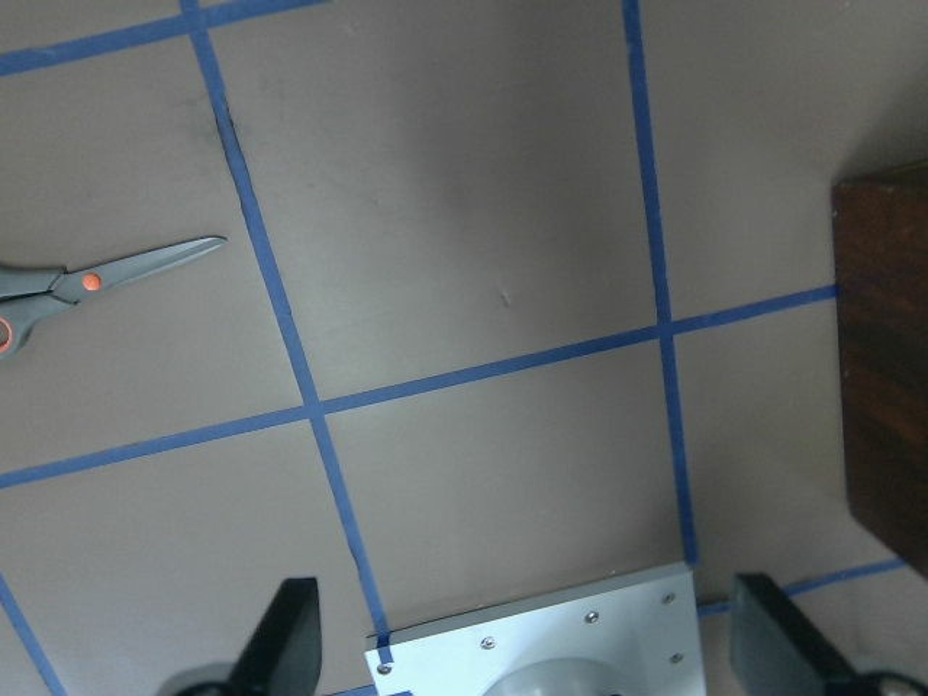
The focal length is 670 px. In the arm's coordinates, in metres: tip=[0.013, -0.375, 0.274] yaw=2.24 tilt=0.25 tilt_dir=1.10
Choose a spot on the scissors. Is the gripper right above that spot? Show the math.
Scissors: at (34, 296)
Where the gripper would land: (439, 298)
Error right in the picture ≈ -0.240 m
Error up in the picture ≈ 0.013 m
Picture right, in the arm's axes = (cos(yaw), sin(yaw)) = (cos(2.24), sin(2.24)) = (-0.620, 0.784)
Picture up, in the arm's axes = (-sin(yaw), cos(yaw)) = (-0.784, -0.620)
Move = error right × picture right + error up × picture up = -0.240 × (-0.620, 0.784) + 0.013 × (-0.784, -0.620) = (0.139, -0.196) m
Target = tip + move = (0.013, -0.375) + (0.139, -0.196) = (0.152, -0.571) m
Length of the move = √(0.139² + (-0.196)²) = 0.240 m
Lined up (within 0.02 m)? 0.240 ≥ 0.02, so no
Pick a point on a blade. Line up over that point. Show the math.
Blade: at (76, 286)
Where the gripper would land: (439, 298)
Error right in the picture ≈ -0.216 m
Error up in the picture ≈ 0.017 m
Picture right, in the arm's axes = (cos(yaw), sin(yaw)) = (cos(2.24), sin(2.24)) = (-0.620, 0.784)
Picture up, in the arm's axes = (-sin(yaw), cos(yaw)) = (-0.784, -0.620)
Move = error right × picture right + error up × picture up = -0.216 × (-0.620, 0.784) + 0.017 × (-0.784, -0.620) = (0.121, -0.180) m
Target = tip + move = (0.013, -0.375) + (0.121, -0.180) = (0.134, -0.555) m
Length of the move = √(0.121² + (-0.180)²) = 0.217 m
Already lined up (within 0.02 m)? 0.217 ≥ 0.02, so no
